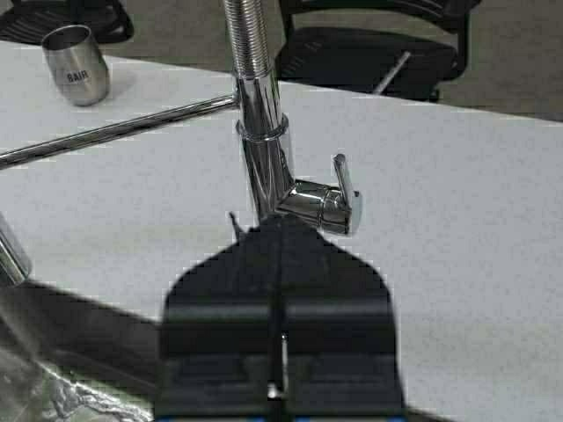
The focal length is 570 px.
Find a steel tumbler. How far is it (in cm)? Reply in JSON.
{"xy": [77, 65], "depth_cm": 87.2}
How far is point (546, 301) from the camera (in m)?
0.594
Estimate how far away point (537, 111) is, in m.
2.329
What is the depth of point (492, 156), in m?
0.764
